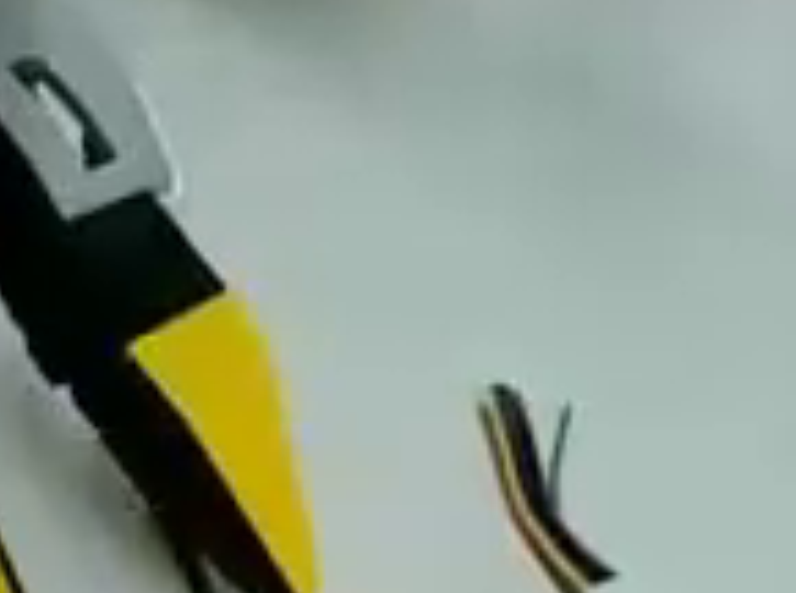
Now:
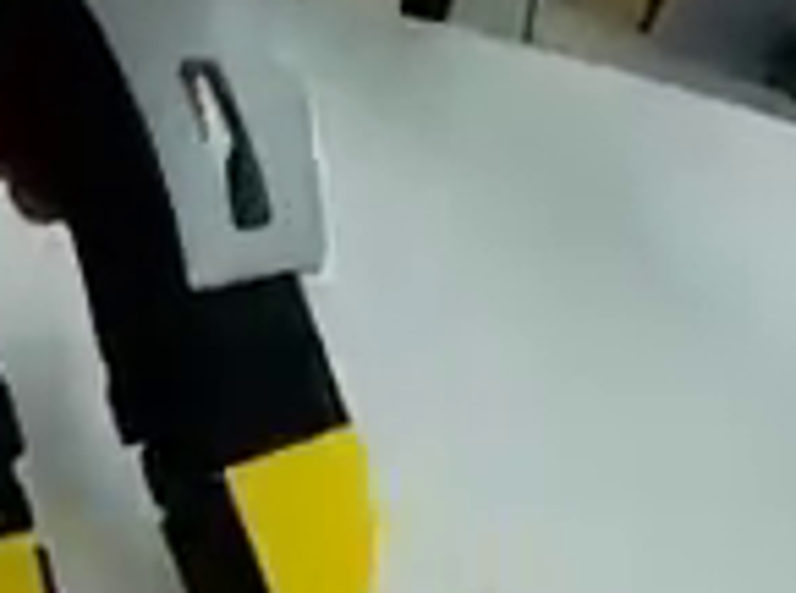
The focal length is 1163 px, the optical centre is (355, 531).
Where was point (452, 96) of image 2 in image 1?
[373, 15]
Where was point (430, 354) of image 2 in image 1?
[388, 248]
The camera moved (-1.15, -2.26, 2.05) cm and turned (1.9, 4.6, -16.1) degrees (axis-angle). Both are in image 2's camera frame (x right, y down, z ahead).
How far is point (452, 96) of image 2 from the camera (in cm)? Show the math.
Match in image 1: (373, 15)
Lens distortion: too large to triangulate
Depth ≈ 48.3 cm
